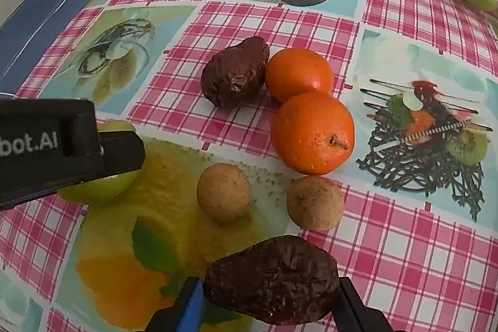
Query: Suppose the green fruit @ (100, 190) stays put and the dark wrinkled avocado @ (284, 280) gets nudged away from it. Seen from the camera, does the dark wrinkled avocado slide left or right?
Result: right
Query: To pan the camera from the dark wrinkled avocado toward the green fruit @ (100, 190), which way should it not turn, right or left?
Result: right
